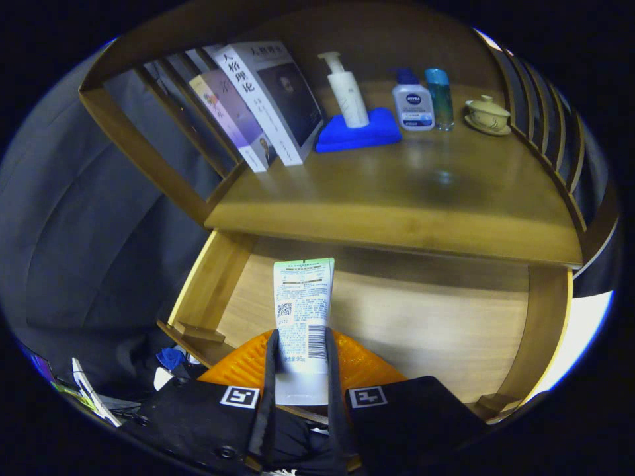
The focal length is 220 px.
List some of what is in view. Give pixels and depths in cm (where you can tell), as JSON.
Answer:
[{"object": "blue cloth", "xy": [360, 131], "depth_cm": 29.0}, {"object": "white squeeze tube", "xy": [302, 311], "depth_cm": 13.4}, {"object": "white-and-blue bottle", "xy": [413, 106], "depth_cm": 24.1}, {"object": "teal bottle", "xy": [440, 96]}, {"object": "lidded cup", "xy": [488, 113]}, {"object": "white pump bottle", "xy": [347, 92], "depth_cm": 26.2}]

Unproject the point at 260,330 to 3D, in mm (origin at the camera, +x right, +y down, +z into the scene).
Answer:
(-94, 176, 321)

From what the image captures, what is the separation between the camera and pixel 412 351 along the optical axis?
0.725 ft

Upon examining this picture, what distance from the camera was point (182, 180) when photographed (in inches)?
10.88

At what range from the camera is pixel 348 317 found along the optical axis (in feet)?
0.931

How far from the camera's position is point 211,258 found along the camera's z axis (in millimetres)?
321

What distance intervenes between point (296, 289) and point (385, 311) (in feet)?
0.593

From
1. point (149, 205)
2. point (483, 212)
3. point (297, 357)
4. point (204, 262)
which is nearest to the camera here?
point (297, 357)

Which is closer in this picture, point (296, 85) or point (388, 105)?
point (296, 85)

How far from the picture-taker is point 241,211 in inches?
11.95

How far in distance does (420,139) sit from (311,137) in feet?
0.587

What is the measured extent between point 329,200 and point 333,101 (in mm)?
285

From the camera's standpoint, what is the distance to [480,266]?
0.240 metres

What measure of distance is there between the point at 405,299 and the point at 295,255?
204 millimetres

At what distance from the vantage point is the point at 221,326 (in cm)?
34.6

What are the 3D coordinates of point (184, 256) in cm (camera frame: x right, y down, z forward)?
(-53.2, 8.2, 75.3)

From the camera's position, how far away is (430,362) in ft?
0.661

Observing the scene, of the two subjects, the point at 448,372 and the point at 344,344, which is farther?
the point at 448,372
